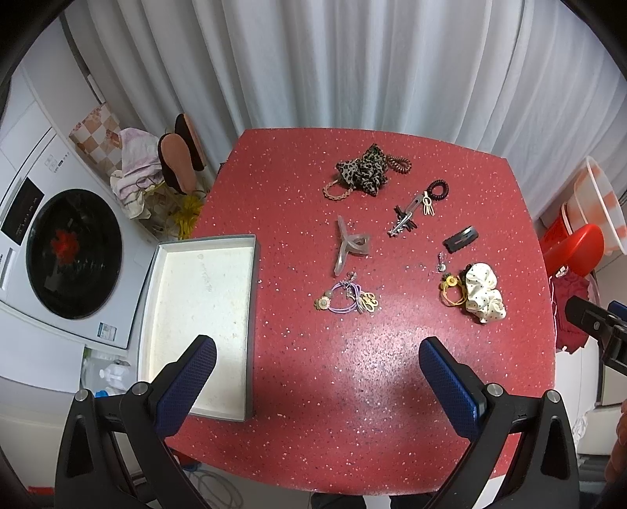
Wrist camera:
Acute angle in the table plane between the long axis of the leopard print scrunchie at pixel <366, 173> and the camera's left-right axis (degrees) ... 39
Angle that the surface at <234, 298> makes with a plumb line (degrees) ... 88
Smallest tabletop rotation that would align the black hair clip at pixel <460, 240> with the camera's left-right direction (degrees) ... 23
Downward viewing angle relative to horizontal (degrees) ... 62
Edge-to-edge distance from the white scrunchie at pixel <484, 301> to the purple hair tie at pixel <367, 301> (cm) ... 14.1
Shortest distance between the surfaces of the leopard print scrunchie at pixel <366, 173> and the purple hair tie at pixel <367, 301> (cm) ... 15.4
